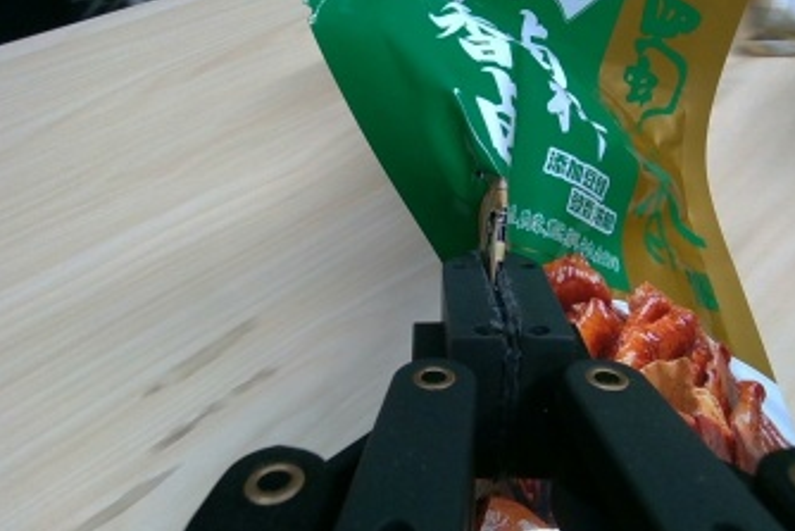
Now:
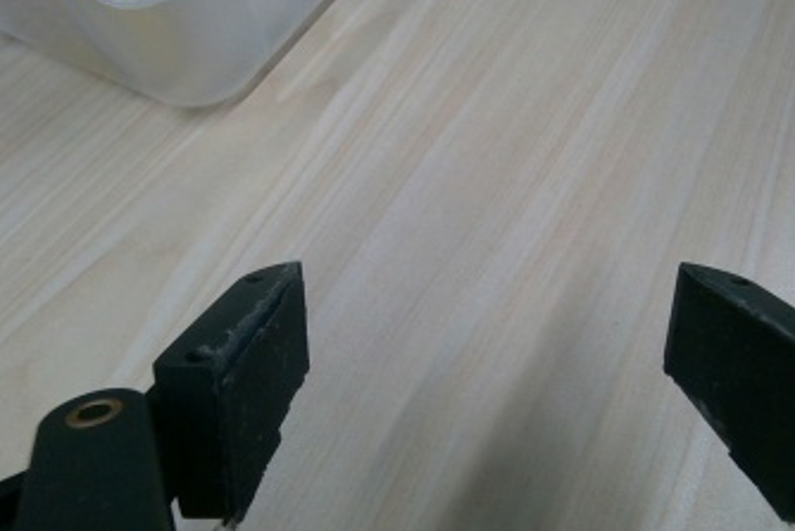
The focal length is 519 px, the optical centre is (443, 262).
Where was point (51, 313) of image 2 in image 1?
[407, 283]
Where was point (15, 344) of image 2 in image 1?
[385, 295]
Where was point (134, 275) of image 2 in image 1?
hidden
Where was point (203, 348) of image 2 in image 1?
on the gripper
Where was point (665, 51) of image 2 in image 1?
out of view
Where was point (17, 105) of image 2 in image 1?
hidden
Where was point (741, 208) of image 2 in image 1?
out of view
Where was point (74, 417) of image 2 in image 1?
on the gripper
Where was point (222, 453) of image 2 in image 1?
on the gripper
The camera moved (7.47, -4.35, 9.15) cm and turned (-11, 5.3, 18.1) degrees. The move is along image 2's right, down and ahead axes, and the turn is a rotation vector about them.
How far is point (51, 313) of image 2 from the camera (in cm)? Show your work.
Match in image 1: (407, 283)
Lens distortion: small
Without the rotation = (407, 283) rotated by (11, -5.3, -18.1) degrees = (351, 202)
Parallax in x = 351 − 51 = 300 px
Pixels from centre = 351 − 443 = -92 px
Depth = (focal length × move right − pixels from centre × move ahead) ÷ parallax = (519 × 7.47 − (-92) × 9.15) ÷ 300 = (3876.93 − (-841.8)) ÷ 300 = 4718.73 ÷ 300 = 15.7 cm
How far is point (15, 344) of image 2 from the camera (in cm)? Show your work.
Match in image 1: (385, 295)
Lens distortion: small
Without the rotation = (385, 295) rotated by (11, -5.3, -18.1) degrees = (334, 221)
Parallax in x = 334 − 15 = 319 px
Pixels from centre = 334 − 443 = -109 px
Depth = (focal length × move right − pixels from centre × move ahead) ÷ parallax = (519 × 7.47 − (-109) × 9.15) ÷ 319 = (3876.93 − (-997.35)) ÷ 319 = 4874.28 ÷ 319 = 15.3 cm
